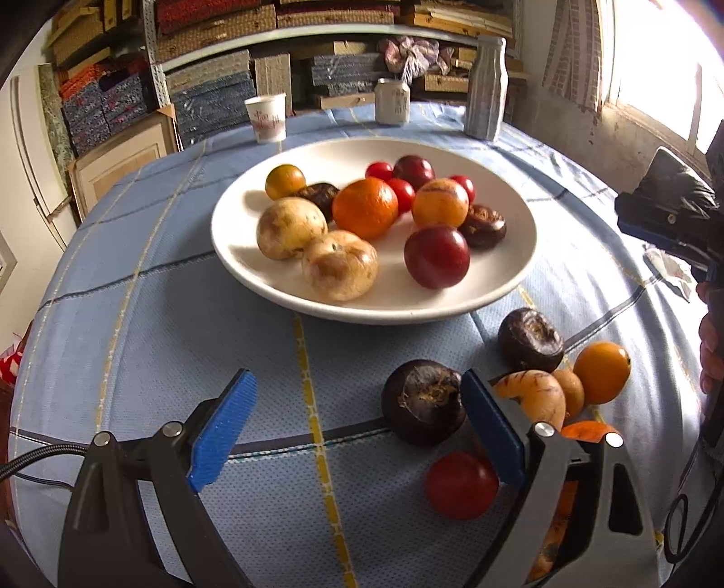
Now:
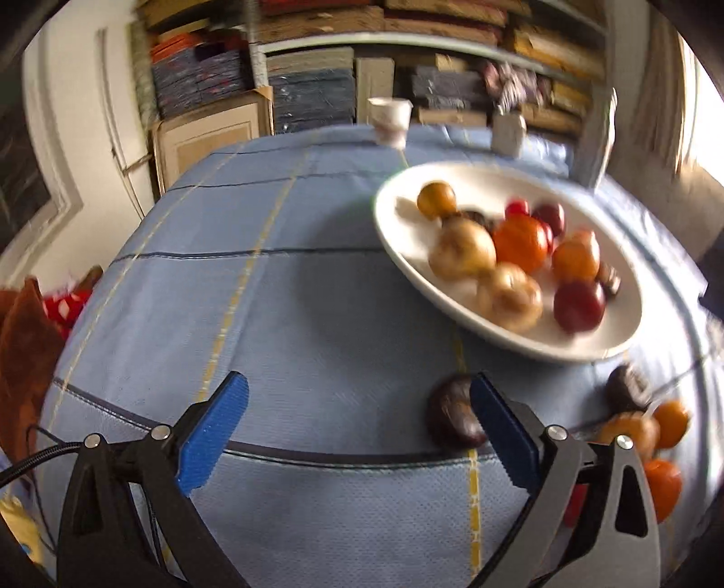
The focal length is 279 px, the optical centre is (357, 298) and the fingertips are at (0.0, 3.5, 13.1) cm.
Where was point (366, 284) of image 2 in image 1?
[218, 283]
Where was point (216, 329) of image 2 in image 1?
[107, 352]
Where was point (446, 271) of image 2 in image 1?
[269, 252]
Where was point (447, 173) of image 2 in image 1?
[304, 153]
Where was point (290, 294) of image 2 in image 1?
[159, 308]
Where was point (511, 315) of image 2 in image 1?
[333, 283]
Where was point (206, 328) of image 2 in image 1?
[100, 353]
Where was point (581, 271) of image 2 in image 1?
[441, 218]
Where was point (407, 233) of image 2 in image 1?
[254, 223]
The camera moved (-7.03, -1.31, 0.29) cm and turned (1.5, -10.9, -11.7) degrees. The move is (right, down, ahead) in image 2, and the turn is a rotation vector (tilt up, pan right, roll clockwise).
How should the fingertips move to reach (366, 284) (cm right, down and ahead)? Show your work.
Same point in image 1: (218, 283)
Lens distortion: too large to triangulate
Depth ≈ 20.6 cm
Right of the camera = (x - centre x) × depth / focal length = (366 - 357) × 20.6 / 279 = 0.7 cm
Down from the camera = (y - centre y) × depth / focal length = (284 - 298) × 20.6 / 279 = -1.0 cm
From the fingertips = (right, down, depth) - fingertips = (0.7, -1.0, 20.6) - (0.0, 3.5, 13.1) = (0.7, -4.5, 7.5) cm
Between the fingers? no
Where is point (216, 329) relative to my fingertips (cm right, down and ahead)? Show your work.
Same point in image 1: (107, 352)
Lens distortion: too large to triangulate
Depth ≈ 18.1 cm
Right of the camera ≈ -10.1 cm
Down from the camera ≈ 2.3 cm
From the fingertips = (right, down, depth) - fingertips = (-10.1, 2.3, 18.1) - (0.0, 3.5, 13.1) = (-10.1, -1.2, 5.0) cm
Between the fingers? no
